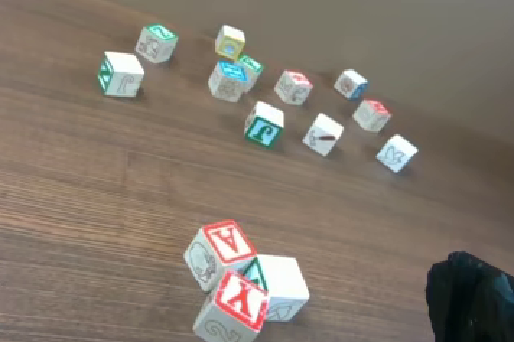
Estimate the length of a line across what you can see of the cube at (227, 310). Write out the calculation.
True span: about 3.2 cm
Edges: (208, 297), (258, 331)
Apparent span = sqrt((258 - 208)^2 + (331 - 297)^2) = 60 px
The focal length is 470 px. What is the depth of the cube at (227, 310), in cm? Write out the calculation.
Distance from the camera = focal length * true span / apparent span = 470 * 3.2 / 60 = 25.1 cm
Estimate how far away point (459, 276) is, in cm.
8.9
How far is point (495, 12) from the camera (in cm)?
65.4
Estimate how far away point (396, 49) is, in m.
0.673
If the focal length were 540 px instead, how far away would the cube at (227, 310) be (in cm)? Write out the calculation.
Distance from the camera = focal length * true span / apparent span = 540 * 3.2 / 60 = 28.8 cm
